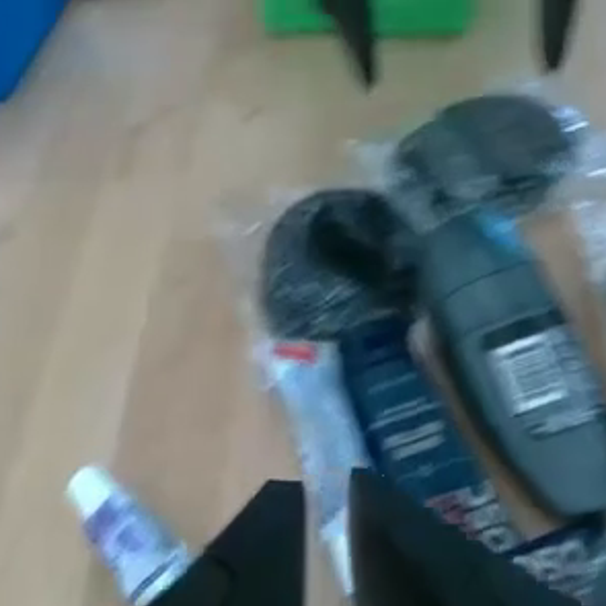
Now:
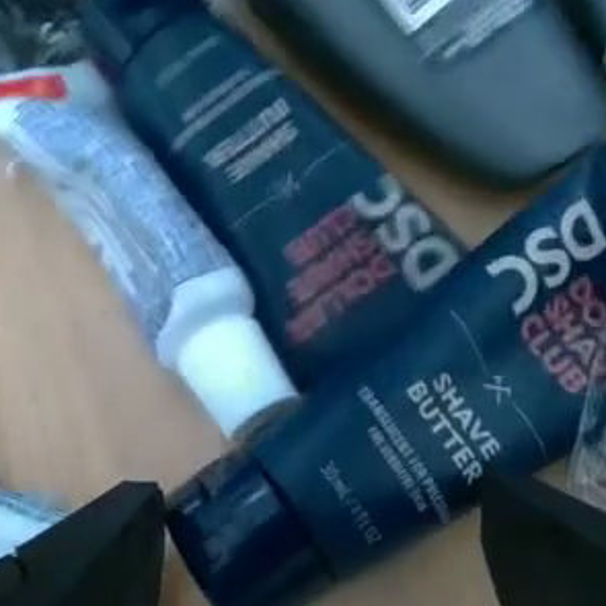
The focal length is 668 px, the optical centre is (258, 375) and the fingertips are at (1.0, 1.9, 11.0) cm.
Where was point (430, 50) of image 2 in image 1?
[526, 426]
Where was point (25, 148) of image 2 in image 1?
[288, 394]
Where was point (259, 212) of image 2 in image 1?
[407, 479]
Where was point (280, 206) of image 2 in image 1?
[419, 479]
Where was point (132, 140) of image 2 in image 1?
[350, 411]
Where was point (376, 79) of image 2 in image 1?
[495, 429]
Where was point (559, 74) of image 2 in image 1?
[600, 463]
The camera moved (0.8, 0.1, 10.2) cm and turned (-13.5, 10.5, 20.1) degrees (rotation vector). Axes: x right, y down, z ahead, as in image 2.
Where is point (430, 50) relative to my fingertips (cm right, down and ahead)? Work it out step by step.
Same point in image 1: (526, 426)
Lens distortion: small
With the camera's turn undone = (526, 426) rotated by (13.5, -10.5, -20.1) degrees = (373, 200)
Parallax in y = 200 − 50 = 150 px
Pixels from centre = 200 − 375 = -175 px
Depth = (focal length × move down − pixels from centre × move ahead) / parallax = (668 × 0.1 − (-175) × 10.2) / 150 = (66.8 − (-1785)) / 150 = 1851.8 / 150 = 12.3 cm
Right of the camera = (x − centre x) × depth / focal length = (430 − 258) × 12.3 / 668 = 3.2 cm
Down from the camera = (y − centre y) × depth / focal length = (50 − 375) × 12.3 / 668 = -6.0 cm
From the fingertips = (right, down, depth) − fingertips = (3.2, -6.0, 12.3) − (1.0, 1.9, 11.0) = (2.2, -7.9, 1.3) cm
Between the fingers? no
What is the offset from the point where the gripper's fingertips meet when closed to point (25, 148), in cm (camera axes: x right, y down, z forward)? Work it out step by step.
Same point in image 1: (288, 394)
Lens distortion: small
With the camera's turn undone = (288, 394) rotated by (13.5, -10.5, -20.1) degrees = (143, 247)
Parallax in x = 143 − 25 = 118 px
Pixels from centre = 143 − 258 = -115 px
Depth = (focal length × move right − pixels from centre × move ahead) / parallax = (668 × 0.8 − (-115) × 10.2) / 118 = (534.4 − (-1173)) / 118 = 1707.4 / 118 = 14.5 cm
Right of the camera = (x − centre x) × depth / focal length = (25 − 258) × 14.5 / 668 = -5.1 cm
Down from the camera = (y − centre y) × depth / focal length = (148 − 375) × 14.5 / 668 = -4.9 cm
From the fingertips = (right, down, depth) − fingertips = (-5.1, -4.9, 14.5) − (1.0, 1.9, 11.0) = (-6.1, -6.8, 3.5) cm
Between the fingers? no
